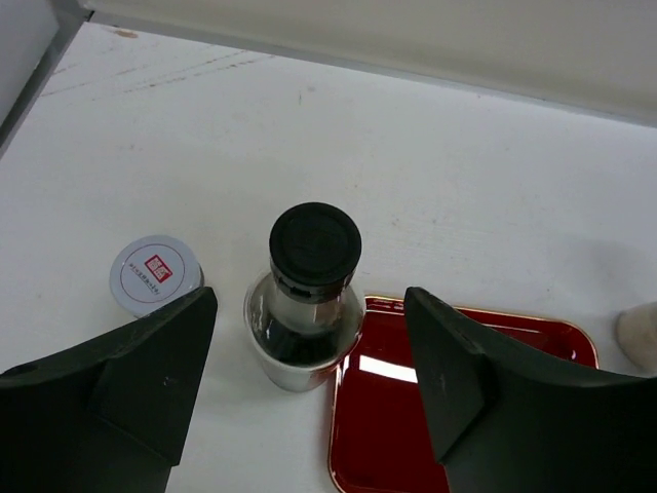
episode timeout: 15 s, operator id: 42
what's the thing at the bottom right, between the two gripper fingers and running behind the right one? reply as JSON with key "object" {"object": "red tray"}
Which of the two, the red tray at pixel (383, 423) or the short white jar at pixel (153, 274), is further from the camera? The red tray.
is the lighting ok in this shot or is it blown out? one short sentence The lighting is a bit dim and flat, but not blown out.
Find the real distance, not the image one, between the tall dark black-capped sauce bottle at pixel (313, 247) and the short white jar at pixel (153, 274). About 189 mm.
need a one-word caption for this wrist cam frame Tabletop
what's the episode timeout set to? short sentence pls The episode timeout is set to 15 s.
